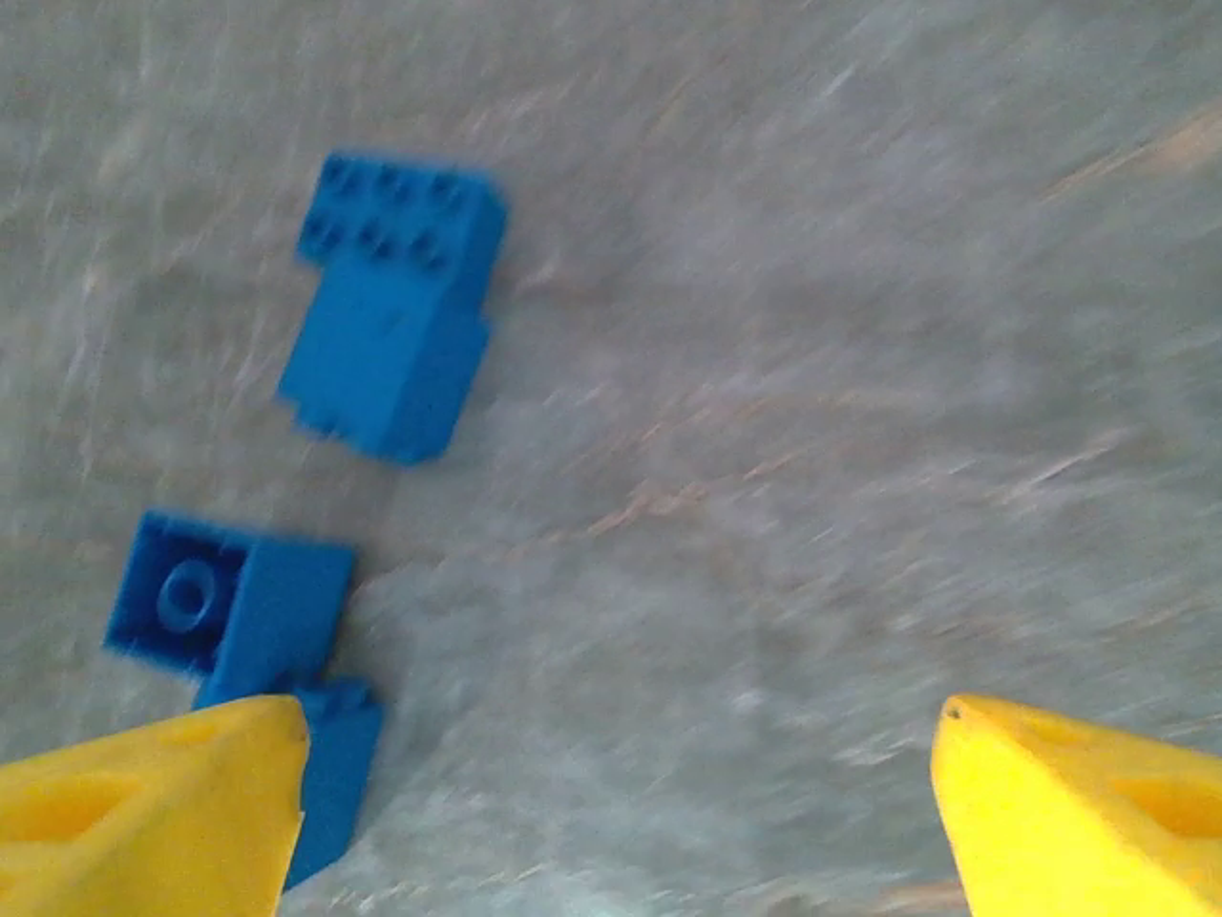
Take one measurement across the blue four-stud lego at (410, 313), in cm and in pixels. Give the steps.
True span ≈ 4.1 cm
Edges: (316, 298), (486, 325)
Apparent span = √((486 − 316)² + (325 − 298)²) = 172 px
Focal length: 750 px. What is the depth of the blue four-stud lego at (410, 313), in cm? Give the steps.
Depth = focal length × true span ÷ apparent span = 750 × 4.1 ÷ 172 = 17.9 cm
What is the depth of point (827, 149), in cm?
19.0
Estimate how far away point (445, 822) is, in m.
0.183
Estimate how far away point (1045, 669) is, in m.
0.160
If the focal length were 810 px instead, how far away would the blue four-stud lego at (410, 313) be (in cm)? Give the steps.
Depth = focal length × true span ÷ apparent span = 810 × 4.1 ÷ 172 = 19.3 cm
